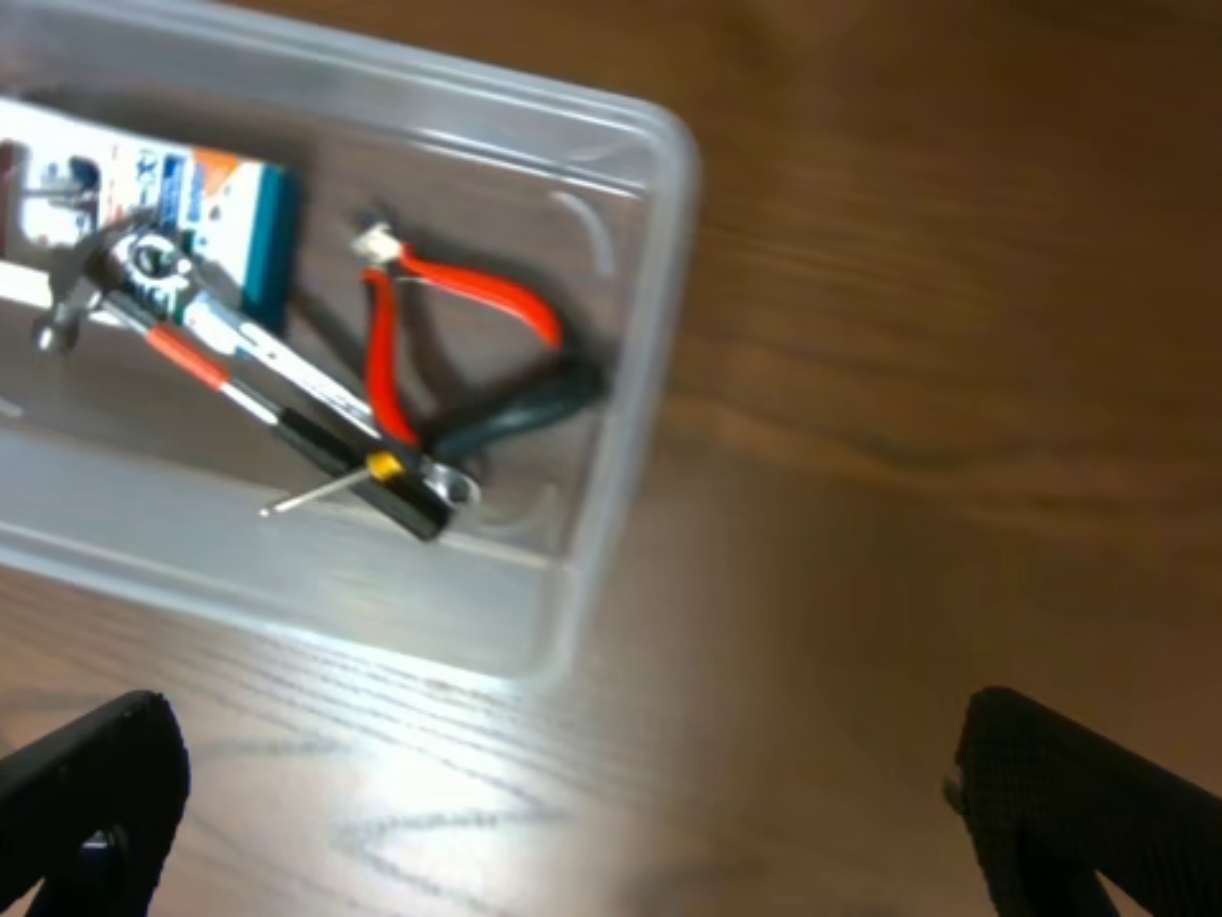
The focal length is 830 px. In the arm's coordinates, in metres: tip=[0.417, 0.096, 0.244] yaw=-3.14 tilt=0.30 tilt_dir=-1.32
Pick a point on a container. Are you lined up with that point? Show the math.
Container: pixel (72, 469)
Going straight down, the gripper lands at: (606, 455)
Error right in the image: about -0.240 m
Error up in the image: about -0.011 m
Image right, in the arm's axes = (cos(yaw), sin(yaw)) = (cos(-3.14), sin(-3.14)) = (-1.000, -0.002)
Image up, in the arm's axes = (-sin(yaw), cos(yaw)) = (0.002, -1.000)
Move = error right * image right + error up * image up = -0.240 * (-1.000, -0.002) + (-0.011) * (0.002, -1.000) = (0.240, 0.011) m
New position = tip + move = (0.417, 0.096) + (0.240, 0.011) = (0.657, 0.107) m
Length of the move = sqrt(0.240^2 + 0.011^2) = 0.240 m
Lined up (within 0.02 m)? 0.240 >= 0.02, so no
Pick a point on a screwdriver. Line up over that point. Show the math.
Screwdriver: pixel (385, 467)
Going straight down, the gripper lands at: (606, 455)
Error right in the image: about -0.090 m
Error up in the image: about -0.004 m
Image right, in the arm's axes = (cos(yaw), sin(yaw)) = (cos(-3.14), sin(-3.14)) = (-1.000, -0.002)
Image up, in the arm's axes = (-sin(yaw), cos(yaw)) = (0.002, -1.000)
Move = error right * image right + error up * image up = -0.090 * (-1.000, -0.002) + (-0.004) * (0.002, -1.000) = (0.090, 0.004) m
New position = tip + move = (0.417, 0.096) + (0.090, 0.004) = (0.507, 0.100) m
Length of the move = sqrt(0.090^2 + 0.004^2) = 0.090 m
Lined up already (within 0.02 m)? 0.090 >= 0.02, so no
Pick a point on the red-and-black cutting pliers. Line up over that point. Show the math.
Red-and-black cutting pliers: pixel (558, 385)
Going straight down, the gripper lands at: (606, 455)
Error right in the image: about -0.019 m
Error up in the image: about 0.030 m
Image right, in the arm's axes = (cos(yaw), sin(yaw)) = (cos(-3.14), sin(-3.14)) = (-1.000, -0.002)
Image up, in the arm's axes = (-sin(yaw), cos(yaw)) = (0.002, -1.000)
Move = error right * image right + error up * image up = -0.019 * (-1.000, -0.002) + 0.030 * (0.002, -1.000) = (0.019, -0.030) m
New position = tip + move = (0.417, 0.096) + (0.019, -0.030) = (0.436, 0.066) m
Length of the move = sqrt(0.019^2 + (-0.030)^2) = 0.036 m
Lined up already (within 0.02 m)? 0.036 >= 0.02, so no
